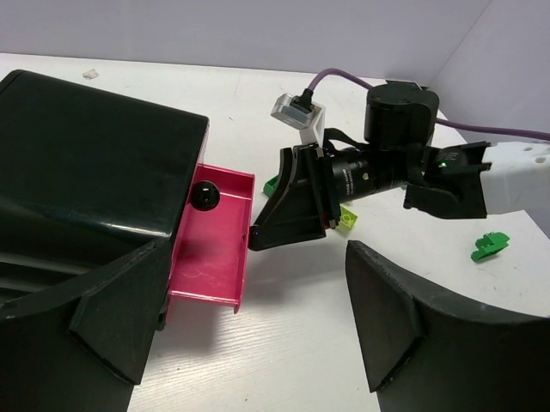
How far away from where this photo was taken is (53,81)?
32.4 cm

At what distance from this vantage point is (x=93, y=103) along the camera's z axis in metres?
0.320

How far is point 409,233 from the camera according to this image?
58.9cm

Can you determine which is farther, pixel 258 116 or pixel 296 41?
pixel 296 41

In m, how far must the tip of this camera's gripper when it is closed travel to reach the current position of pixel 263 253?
0.342

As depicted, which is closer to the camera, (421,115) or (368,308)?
(368,308)

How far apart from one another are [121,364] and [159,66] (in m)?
0.689

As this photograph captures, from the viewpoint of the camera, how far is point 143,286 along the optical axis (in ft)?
0.389

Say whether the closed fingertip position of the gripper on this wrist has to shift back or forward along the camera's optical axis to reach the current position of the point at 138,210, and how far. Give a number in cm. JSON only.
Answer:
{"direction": "forward", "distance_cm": 11.6}

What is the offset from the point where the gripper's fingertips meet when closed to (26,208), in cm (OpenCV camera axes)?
(-17.0, -1.8, 9.3)

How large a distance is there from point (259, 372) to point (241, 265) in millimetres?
133

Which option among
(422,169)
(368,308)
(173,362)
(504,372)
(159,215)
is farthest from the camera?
(173,362)

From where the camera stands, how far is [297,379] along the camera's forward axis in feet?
1.309

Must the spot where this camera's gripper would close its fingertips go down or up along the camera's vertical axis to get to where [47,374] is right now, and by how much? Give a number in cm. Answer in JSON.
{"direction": "down", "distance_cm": 1.8}

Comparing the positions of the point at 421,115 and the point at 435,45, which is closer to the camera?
the point at 421,115

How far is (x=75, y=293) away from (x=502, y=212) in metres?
0.354

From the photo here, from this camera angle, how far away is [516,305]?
55.6cm

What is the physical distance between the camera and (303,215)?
35.7 cm

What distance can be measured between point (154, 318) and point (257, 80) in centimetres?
69.2

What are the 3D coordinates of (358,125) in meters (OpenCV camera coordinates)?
(0.199, -0.184, 0.742)

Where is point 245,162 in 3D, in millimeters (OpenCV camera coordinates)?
(-40, -81, 585)

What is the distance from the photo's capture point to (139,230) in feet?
0.844

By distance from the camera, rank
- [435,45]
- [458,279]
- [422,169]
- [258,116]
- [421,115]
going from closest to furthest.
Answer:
[421,115] → [422,169] → [458,279] → [258,116] → [435,45]

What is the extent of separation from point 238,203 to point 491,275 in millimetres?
467

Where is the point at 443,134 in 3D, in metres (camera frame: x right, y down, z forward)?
(0.428, -0.184, 0.822)

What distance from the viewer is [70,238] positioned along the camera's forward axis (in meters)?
0.245

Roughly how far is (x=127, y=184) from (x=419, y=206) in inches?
11.36
